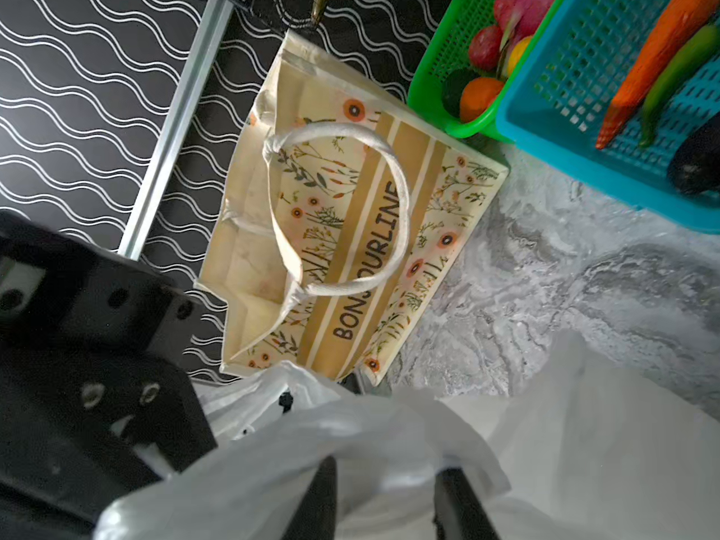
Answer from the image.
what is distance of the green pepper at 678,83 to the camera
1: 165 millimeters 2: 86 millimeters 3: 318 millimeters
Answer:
3
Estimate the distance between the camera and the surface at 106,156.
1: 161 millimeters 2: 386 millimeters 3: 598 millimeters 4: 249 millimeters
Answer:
3
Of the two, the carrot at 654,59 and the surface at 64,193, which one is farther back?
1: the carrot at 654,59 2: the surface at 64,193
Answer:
2
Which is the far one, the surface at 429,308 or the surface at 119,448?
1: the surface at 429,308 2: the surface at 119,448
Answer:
1
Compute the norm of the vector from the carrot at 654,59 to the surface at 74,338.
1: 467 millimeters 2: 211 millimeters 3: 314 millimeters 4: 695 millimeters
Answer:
1
